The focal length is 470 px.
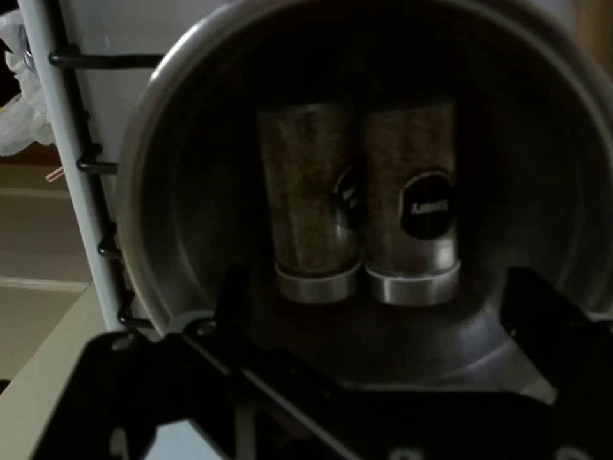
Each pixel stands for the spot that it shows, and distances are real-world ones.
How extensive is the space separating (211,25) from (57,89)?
180mm

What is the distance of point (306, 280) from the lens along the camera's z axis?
19.2 centimetres

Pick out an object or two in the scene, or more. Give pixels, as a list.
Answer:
- steel pot (525,211)

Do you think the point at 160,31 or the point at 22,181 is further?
the point at 22,181

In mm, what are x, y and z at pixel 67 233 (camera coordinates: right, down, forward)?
(-543, 8, 1043)

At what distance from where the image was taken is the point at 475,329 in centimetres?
19.1

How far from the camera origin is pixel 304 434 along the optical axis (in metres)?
0.08

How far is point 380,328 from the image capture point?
201mm

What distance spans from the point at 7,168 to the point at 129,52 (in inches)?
53.35

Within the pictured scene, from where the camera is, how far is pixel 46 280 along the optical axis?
0.90 metres

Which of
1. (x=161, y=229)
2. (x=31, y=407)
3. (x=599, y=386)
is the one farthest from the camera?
(x=31, y=407)

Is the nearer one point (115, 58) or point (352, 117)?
point (352, 117)

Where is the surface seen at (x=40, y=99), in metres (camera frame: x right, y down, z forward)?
(-0.303, -0.149, 0.523)

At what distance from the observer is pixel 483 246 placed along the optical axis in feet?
0.63

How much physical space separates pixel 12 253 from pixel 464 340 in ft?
3.43

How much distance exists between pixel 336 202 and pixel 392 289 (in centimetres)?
4.3

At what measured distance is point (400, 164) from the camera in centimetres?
16.7

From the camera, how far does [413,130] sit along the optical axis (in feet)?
0.53
